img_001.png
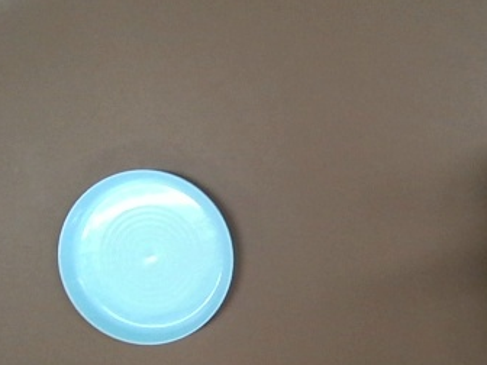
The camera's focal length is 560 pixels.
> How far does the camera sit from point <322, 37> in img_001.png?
60.0 cm
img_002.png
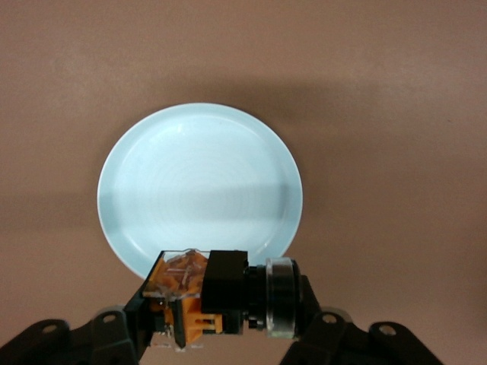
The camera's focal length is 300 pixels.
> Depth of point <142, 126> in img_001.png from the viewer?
62.4 cm
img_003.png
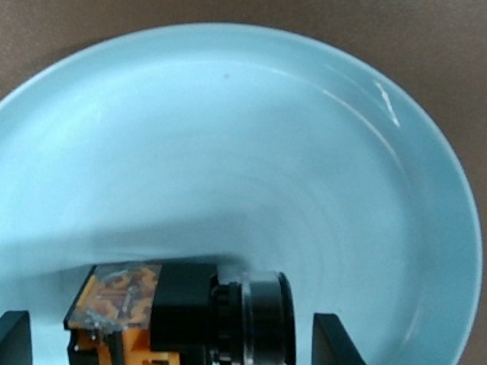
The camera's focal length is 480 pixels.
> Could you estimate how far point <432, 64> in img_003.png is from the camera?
16.2 cm
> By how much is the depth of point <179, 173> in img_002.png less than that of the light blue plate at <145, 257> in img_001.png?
34.3 cm
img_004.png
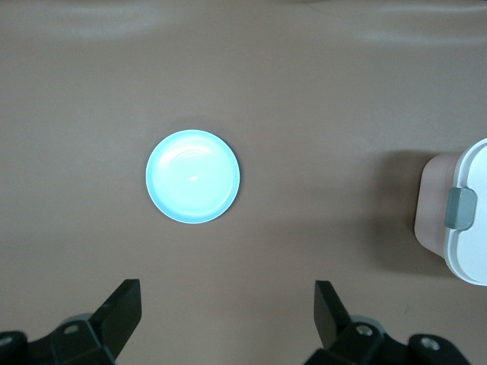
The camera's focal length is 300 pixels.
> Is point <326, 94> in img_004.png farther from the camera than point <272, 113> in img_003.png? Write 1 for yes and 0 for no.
1
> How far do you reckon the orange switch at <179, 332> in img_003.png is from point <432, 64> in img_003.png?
11.8 cm
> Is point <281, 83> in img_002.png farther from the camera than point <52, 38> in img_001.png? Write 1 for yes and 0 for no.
0
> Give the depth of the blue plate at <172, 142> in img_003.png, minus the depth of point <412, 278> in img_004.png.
-46.8 cm
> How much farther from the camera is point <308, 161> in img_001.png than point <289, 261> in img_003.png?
43.0 cm
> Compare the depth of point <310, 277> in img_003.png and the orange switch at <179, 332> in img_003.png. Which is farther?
point <310, 277> in img_003.png
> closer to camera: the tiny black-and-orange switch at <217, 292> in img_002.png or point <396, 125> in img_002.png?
the tiny black-and-orange switch at <217, 292> in img_002.png
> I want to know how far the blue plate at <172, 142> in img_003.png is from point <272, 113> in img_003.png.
3.3 cm
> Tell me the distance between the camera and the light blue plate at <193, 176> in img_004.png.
59.4 cm
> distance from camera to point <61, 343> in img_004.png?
9.8 cm
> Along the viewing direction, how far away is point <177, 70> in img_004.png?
58.6 cm
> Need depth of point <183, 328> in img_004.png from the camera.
62.4 cm
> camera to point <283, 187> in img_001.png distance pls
60.4 cm
